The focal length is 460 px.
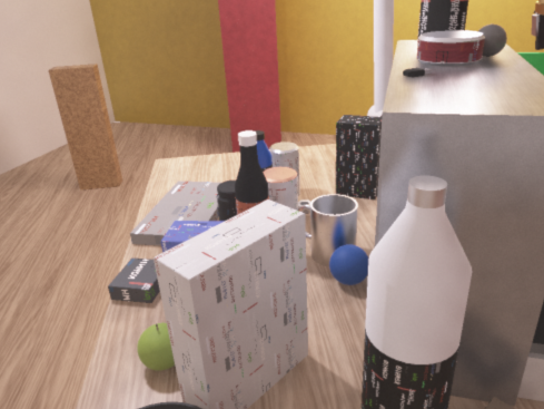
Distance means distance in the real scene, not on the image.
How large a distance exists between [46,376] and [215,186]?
1272mm

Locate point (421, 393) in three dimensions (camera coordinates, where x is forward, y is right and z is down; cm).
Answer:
(41.9, 13.7, 17.4)

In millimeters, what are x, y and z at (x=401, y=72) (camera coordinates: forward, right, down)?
(579, 164, -166)

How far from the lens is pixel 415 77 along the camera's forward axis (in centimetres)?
55.2

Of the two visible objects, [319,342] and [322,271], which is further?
[322,271]

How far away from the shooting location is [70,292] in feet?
7.533

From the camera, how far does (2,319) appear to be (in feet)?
7.017

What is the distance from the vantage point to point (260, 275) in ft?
1.642

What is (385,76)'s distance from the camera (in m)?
1.034

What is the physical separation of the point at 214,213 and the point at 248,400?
480 mm

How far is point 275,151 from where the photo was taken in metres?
1.009

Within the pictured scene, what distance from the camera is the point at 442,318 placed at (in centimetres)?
38.0

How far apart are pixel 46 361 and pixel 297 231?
5.800ft

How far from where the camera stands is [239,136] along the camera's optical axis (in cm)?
76.4

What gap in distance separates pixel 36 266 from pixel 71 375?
93.6 cm
